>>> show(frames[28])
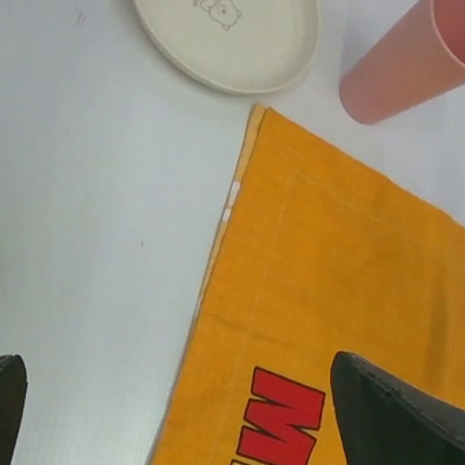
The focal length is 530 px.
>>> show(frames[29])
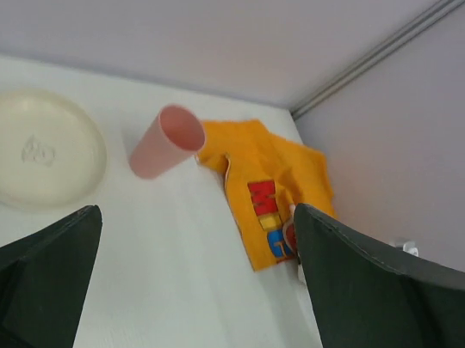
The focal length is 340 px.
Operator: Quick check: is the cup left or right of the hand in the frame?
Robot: left
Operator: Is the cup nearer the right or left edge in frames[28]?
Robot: right
